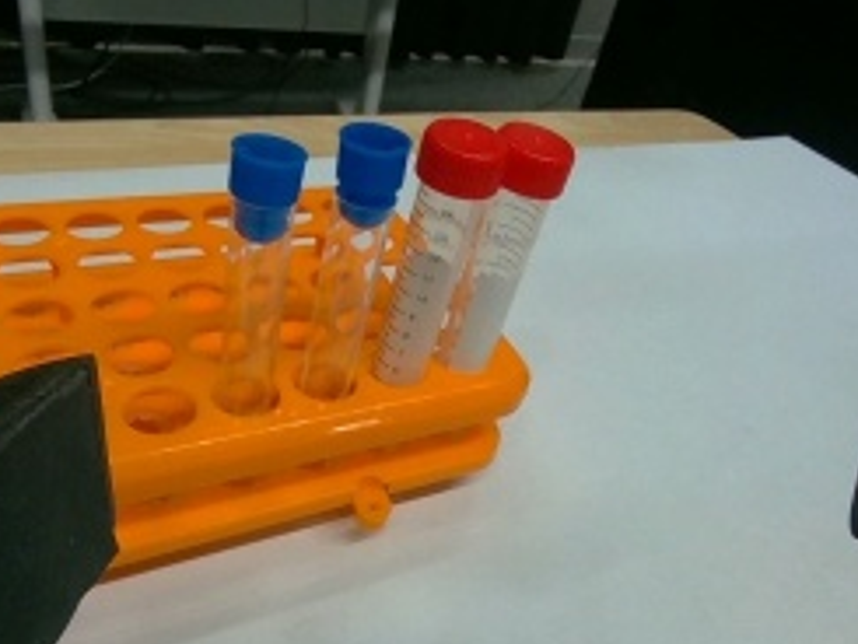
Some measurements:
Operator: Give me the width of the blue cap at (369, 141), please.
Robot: 1.5 cm
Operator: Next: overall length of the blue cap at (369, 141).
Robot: 2.3 cm
